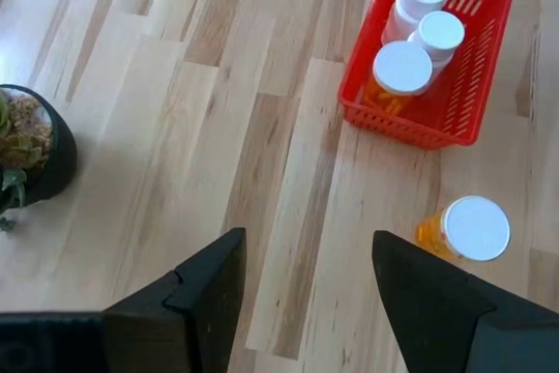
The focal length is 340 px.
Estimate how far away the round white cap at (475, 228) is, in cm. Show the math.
Physical size ~ 4.7 cm
Opposite edges: (441, 228), (509, 228)
Size in pixels = 509 - 441 = 68 px
Distance = focal length * physical size / size in pixels = 340 * 4.7 / 68 = 23.5 cm
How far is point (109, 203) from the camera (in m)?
0.304
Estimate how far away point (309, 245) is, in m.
0.294
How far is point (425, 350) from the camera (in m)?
0.076
